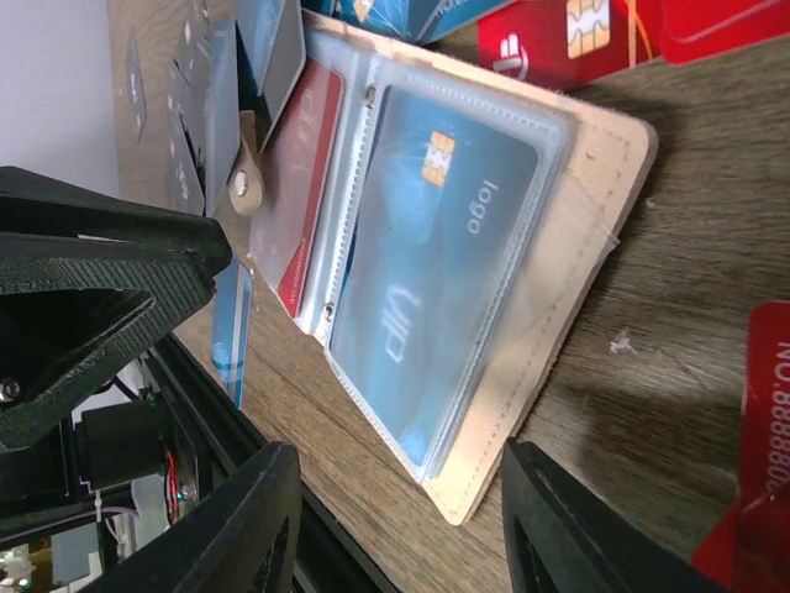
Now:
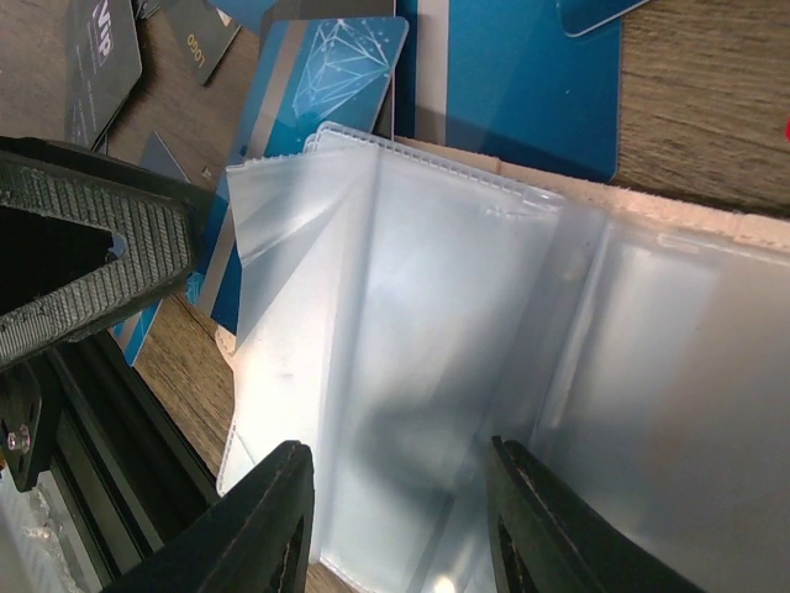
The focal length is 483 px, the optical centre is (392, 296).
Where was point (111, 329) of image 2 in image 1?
[225, 388]
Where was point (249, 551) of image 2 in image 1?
on the gripper
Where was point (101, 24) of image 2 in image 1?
[181, 178]
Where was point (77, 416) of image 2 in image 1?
[221, 464]
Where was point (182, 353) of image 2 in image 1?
[262, 388]
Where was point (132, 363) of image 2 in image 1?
[240, 407]
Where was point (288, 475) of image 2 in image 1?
on the gripper
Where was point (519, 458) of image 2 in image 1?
on the gripper
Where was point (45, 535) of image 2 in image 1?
hidden
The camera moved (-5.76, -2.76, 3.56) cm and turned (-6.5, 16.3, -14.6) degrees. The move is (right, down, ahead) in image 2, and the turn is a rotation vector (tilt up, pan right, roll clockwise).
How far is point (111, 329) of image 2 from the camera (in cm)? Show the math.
Match in image 1: (225, 388)
Lens distortion: small
Without the rotation = (225, 388) rotated by (6.5, -16.3, 14.6) degrees = (39, 272)
Shift in x = 39 − 111 = -72 px
Pixels from centre = 39 − 392 = -353 px
Depth = (focal length × move right − pixels from centre × move ahead) ÷ shift = (483 × (-5.76) − (-353) × 3.56) ÷ (-72) = (-2782.08 − (-1256.68)) ÷ (-72) = -1525.4 ÷ (-72) = 21.2 cm
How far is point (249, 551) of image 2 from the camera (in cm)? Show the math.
Match in image 1: it moves with the camera, so can't triangulate
Depth by eye ≈ 6.2 cm
